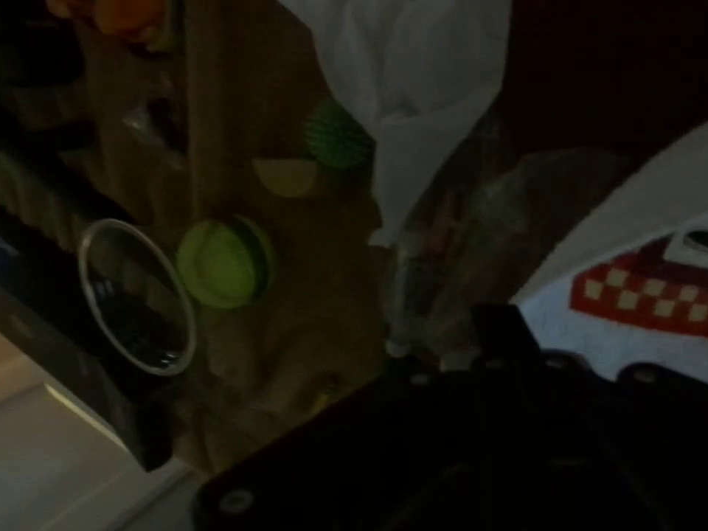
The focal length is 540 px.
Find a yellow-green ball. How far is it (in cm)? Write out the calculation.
Pixel: (220, 263)
Opposite edges: (176, 270), (274, 256)
Size in the image = sqrt((274 - 176)**2 + (270 - 256)**2) = 99 px
Actual size ~ 6.1 cm
Distance = focal length * actual size / size in the image = 540 * 6.1 / 99 = 33.3 cm
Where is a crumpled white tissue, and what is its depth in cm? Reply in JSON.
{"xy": [420, 82], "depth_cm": 25.1}
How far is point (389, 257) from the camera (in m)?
0.329
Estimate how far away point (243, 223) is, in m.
0.354
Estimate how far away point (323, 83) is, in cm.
31.2
